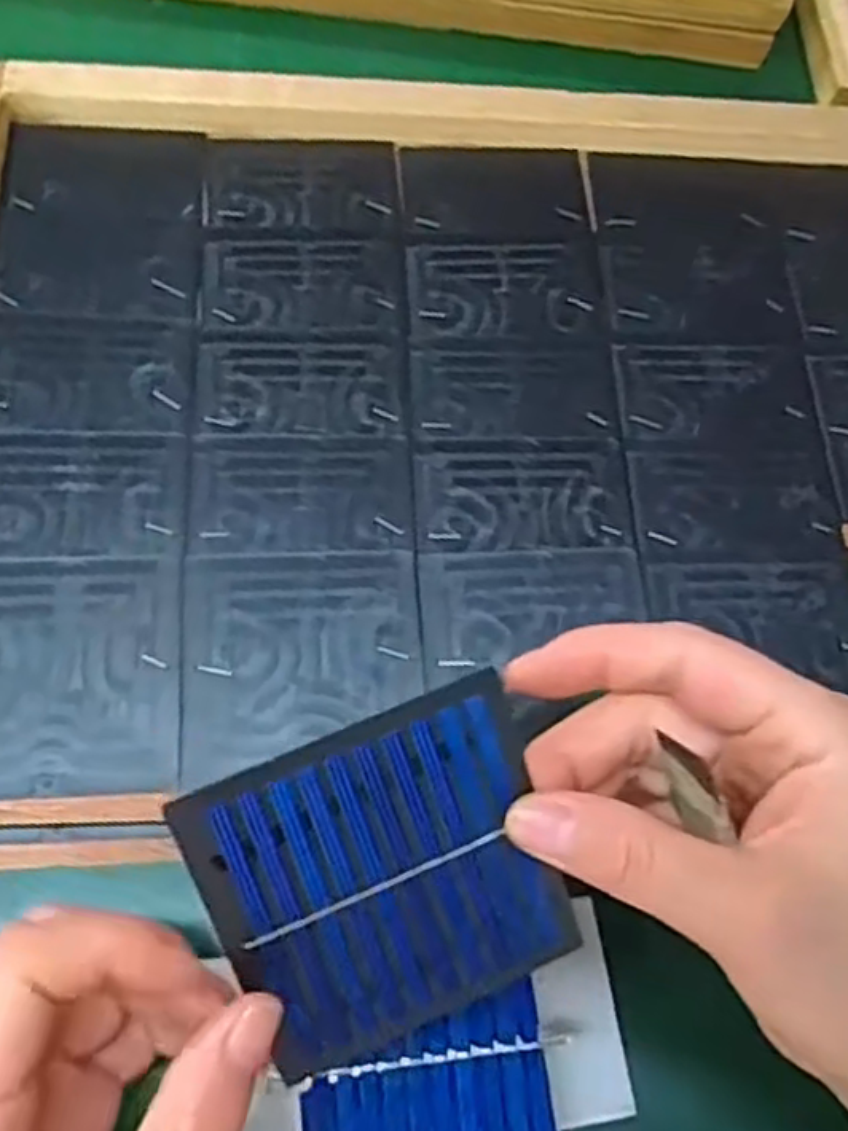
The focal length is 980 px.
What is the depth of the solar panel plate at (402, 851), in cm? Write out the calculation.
Opposite edges: (191, 876), (590, 699)
Real size ≈ 10.2 cm
Size in pixels = √((590 - 191)² + (876 - 699)²) = 436 px
Distance from the camera = focal length · real size / size in pixels = 980 · 10.2 / 436 = 22.9 cm
